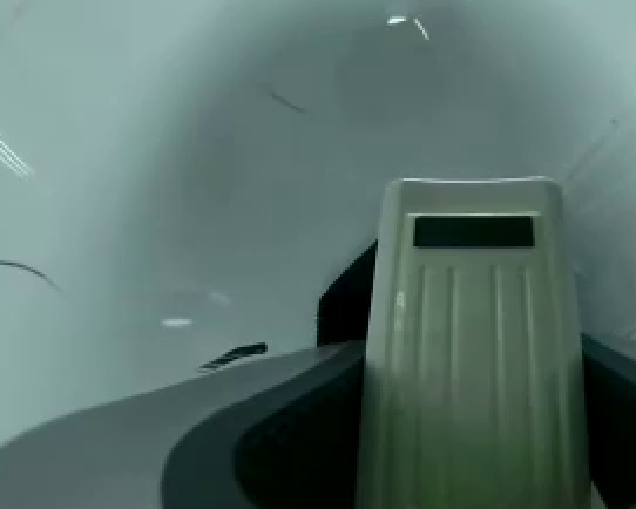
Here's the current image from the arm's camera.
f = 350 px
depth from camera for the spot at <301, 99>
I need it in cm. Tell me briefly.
From the lens, the spot at <301, 99> is about 16.2 cm away.
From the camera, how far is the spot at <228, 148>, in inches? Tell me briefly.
From the viewpoint of this photo, the spot at <228, 148> is 6.3 in away.
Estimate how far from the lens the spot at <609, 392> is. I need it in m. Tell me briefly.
From the viewpoint of this photo, the spot at <609, 392> is 0.059 m away.
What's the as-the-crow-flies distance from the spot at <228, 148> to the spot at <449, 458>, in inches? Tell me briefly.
The real-world distance between the spot at <228, 148> and the spot at <449, 458> is approximately 5.6 in.
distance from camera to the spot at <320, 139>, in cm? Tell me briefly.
Measured from the camera, the spot at <320, 139> is 15.4 cm away.
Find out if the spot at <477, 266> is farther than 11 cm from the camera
No.
